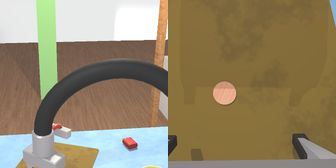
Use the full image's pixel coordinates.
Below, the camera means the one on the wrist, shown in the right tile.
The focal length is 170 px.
the coin located at (224, 93) L/R of the jaws - Left
forward distance from fingertips along the tool axis to the coin located at (224, 93) - 3.4 centimeters
Up or down in image to aim the fingers at the coin located at (224, 93) - Up
